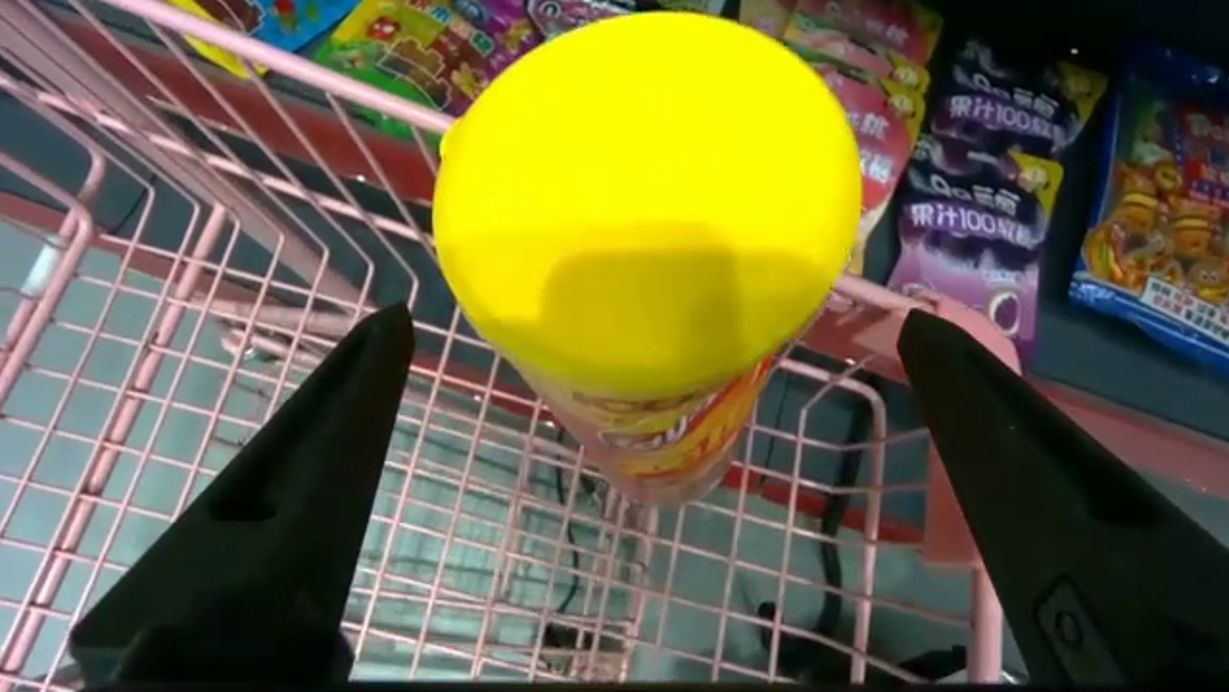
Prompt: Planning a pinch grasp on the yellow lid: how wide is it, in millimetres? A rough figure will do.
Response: 63 millimeters

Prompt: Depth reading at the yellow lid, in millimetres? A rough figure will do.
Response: 88 millimeters

